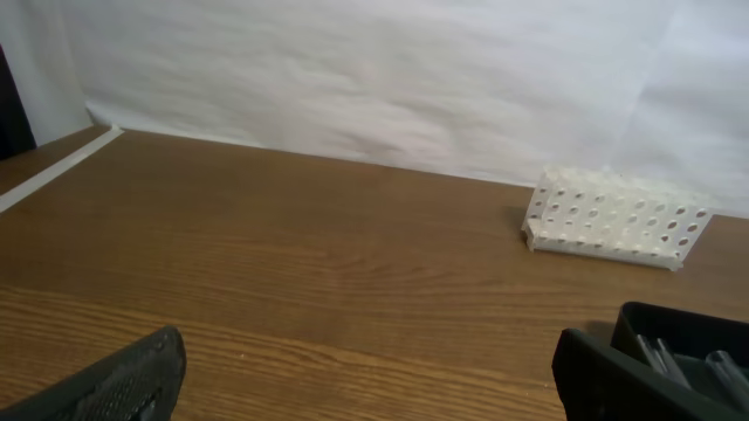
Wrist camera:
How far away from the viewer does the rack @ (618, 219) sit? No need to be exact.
0.43 m
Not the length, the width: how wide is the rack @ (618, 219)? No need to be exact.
0.10 m
